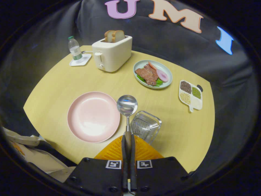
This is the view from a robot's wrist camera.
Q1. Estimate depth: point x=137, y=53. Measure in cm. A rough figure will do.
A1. About 54 cm

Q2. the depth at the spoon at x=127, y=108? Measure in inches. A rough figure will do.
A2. About 7 in

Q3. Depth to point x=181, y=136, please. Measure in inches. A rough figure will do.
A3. About 11 in

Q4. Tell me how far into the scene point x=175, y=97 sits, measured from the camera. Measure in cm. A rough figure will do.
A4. About 38 cm

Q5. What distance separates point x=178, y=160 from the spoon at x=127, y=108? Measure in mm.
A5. About 335 mm

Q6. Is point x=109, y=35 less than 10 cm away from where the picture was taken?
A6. No

